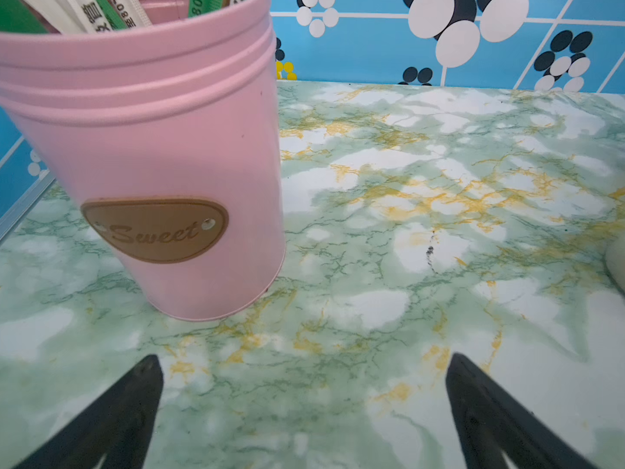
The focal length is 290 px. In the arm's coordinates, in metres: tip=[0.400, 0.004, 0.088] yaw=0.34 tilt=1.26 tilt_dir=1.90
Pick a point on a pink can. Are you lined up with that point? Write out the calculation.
Pink can: at (144, 111)
Going straight down, the gripper lands at: (297, 424)
Gap right in the picture ~ -0.047 m
Gap up in the picture ~ 0.047 m
Picture right, in the arm's axes = (cos(yaw), sin(yaw)) = (cos(0.34), sin(0.34)) = (0.943, 0.333)
Picture up, in the arm's axes = (-sin(yaw), cos(yaw)) = (-0.333, 0.943)
Move = gap right * picture right + gap up * picture up = -0.047 * (0.943, 0.333) + 0.047 * (-0.333, 0.943) = (-0.060, 0.029) m
Goal = tip + move = (0.400, 0.004) + (-0.060, 0.029) = (0.340, 0.033) m
Distance to move = sqrt((-0.060)**2 + 0.029**2) = 0.067 m
Lined up (within 0.02 m)? 0.067 >= 0.02, so no
